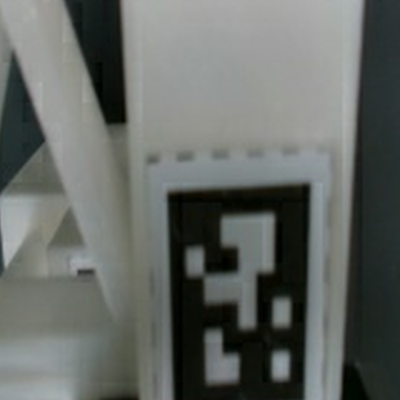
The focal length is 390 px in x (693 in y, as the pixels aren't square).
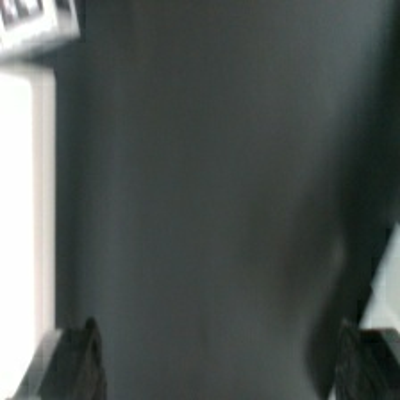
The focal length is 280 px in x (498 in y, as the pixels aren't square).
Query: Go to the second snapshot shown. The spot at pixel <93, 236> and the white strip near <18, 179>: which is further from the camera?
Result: spot at pixel <93, 236>
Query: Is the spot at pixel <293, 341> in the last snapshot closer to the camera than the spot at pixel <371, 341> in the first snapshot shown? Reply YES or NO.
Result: YES
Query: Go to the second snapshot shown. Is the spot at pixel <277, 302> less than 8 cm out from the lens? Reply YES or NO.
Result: NO
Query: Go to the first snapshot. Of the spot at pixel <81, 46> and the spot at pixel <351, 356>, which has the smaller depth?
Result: spot at pixel <81, 46>
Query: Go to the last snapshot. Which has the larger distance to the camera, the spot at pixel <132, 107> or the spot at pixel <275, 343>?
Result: spot at pixel <275, 343>
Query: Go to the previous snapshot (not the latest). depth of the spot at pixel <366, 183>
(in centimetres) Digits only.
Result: 23.3
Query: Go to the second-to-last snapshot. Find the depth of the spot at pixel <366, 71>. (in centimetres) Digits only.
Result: 22.1
